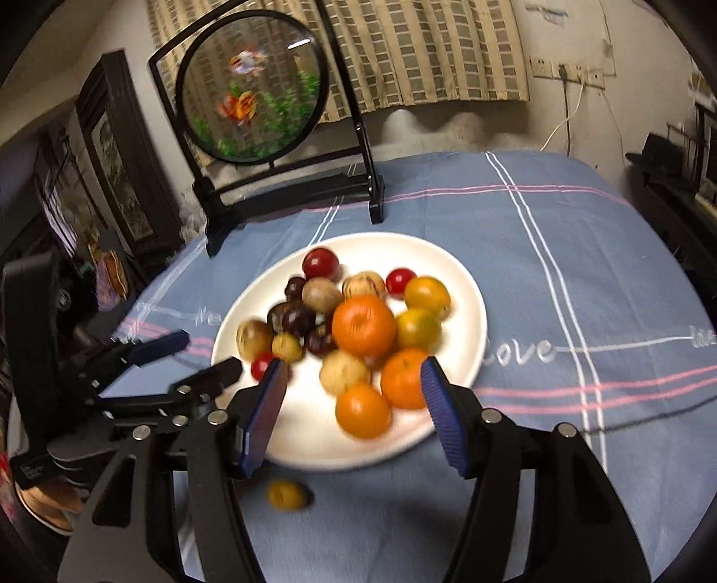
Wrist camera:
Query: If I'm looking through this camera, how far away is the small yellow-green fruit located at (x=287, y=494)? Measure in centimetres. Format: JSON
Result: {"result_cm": 14.4}
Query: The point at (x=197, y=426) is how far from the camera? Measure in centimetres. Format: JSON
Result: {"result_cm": 6.7}
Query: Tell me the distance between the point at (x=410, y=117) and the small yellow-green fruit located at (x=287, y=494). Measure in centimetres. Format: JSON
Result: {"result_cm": 108.6}
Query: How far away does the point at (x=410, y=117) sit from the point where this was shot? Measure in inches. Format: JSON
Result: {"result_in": 33.6}
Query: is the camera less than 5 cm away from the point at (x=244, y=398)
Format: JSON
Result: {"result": false}
